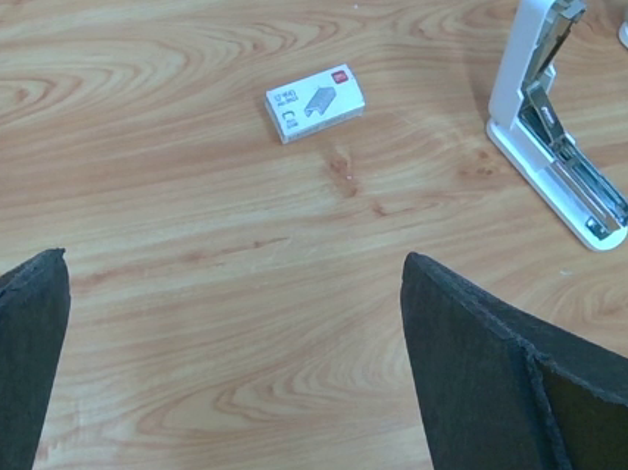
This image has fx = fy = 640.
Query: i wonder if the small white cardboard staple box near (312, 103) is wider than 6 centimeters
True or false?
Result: False
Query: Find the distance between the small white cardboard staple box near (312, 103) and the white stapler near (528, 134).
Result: 13 centimeters
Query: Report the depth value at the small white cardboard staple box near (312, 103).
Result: 38 centimeters
